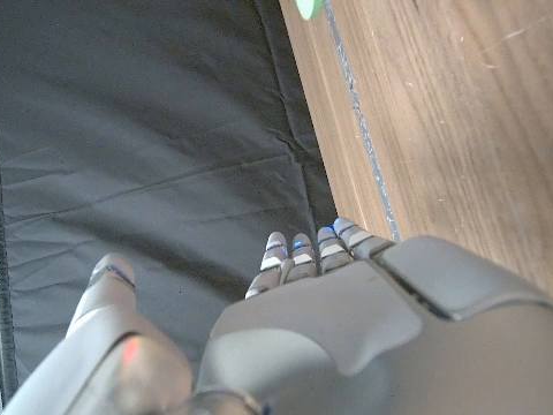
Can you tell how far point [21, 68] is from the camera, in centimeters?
Close to 64.3 cm.

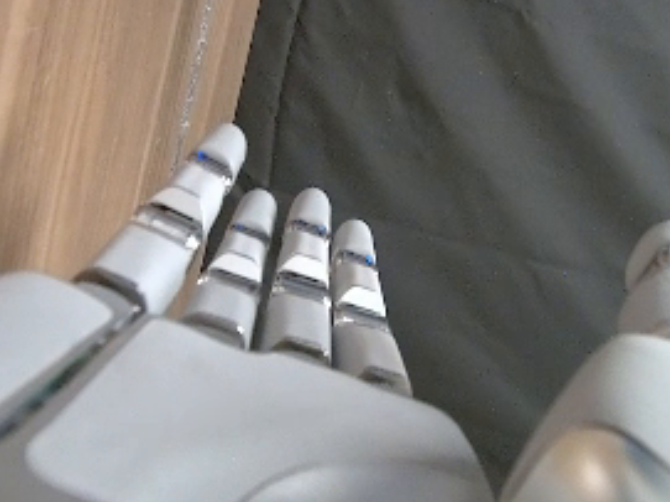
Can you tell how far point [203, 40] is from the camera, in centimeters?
Close to 42.6 cm.

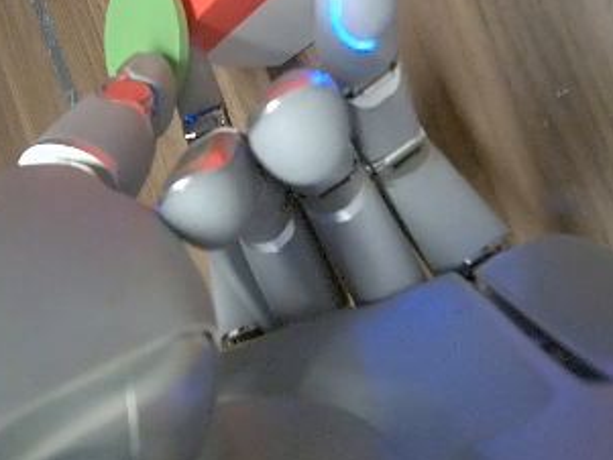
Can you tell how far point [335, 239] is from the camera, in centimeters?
Close to 9.7 cm.

